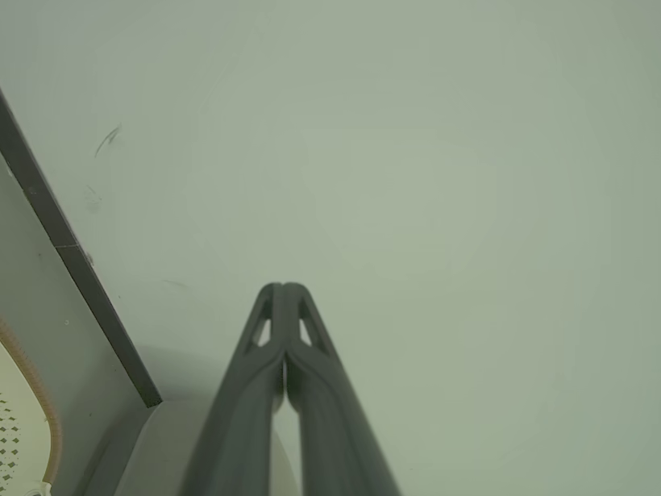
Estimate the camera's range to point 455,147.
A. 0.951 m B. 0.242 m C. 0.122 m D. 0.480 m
D

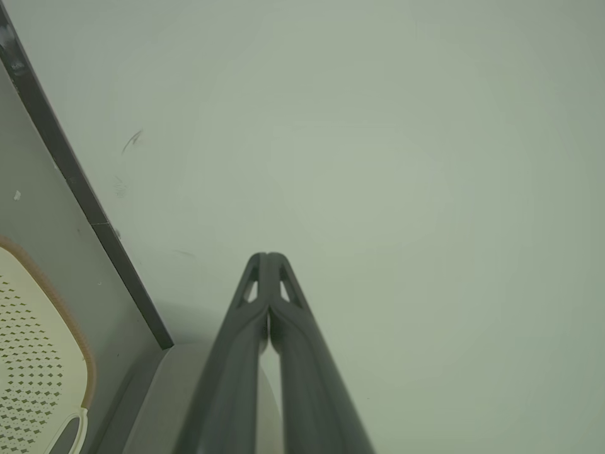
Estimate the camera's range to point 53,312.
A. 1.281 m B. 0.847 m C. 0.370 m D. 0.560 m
C

